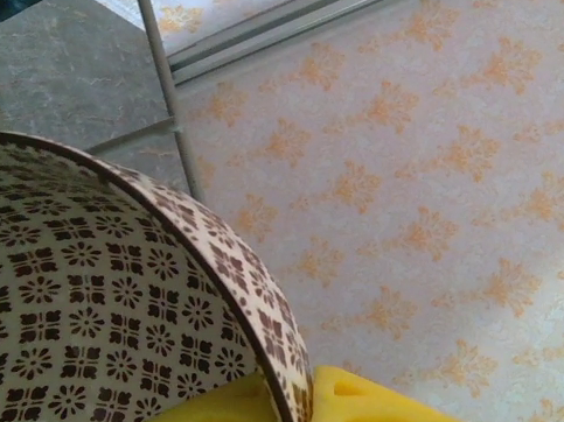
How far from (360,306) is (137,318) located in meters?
0.394

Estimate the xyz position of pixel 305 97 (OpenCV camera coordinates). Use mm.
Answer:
(27, -129, 522)

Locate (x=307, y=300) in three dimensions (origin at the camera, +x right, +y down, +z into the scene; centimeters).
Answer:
(2.9, 10.2, 51.7)

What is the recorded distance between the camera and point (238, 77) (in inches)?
21.70

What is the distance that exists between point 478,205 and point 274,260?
0.755 feet

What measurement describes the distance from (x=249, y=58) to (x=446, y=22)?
0.221 m

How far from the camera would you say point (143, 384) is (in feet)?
0.435

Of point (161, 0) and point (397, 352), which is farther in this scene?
point (397, 352)

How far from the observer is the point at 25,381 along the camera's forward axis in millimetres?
132

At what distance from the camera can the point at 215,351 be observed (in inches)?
4.74

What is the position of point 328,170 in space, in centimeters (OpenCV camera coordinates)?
(5.3, -4.5, 51.1)

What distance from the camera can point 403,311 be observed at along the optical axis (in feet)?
1.574

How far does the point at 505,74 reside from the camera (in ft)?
1.474

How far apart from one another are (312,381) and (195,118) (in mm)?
521

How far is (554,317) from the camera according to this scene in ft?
1.412

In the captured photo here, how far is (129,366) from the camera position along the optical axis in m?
0.133

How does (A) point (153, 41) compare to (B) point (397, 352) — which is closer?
(A) point (153, 41)

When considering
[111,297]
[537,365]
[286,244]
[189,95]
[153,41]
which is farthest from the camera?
[189,95]

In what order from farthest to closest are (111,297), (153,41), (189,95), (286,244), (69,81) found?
(189,95) > (286,244) > (69,81) > (153,41) > (111,297)

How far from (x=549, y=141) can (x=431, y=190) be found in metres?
0.121

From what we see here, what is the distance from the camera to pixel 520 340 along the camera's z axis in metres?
0.440

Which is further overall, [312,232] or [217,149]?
[217,149]

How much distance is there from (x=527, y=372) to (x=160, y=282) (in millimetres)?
441
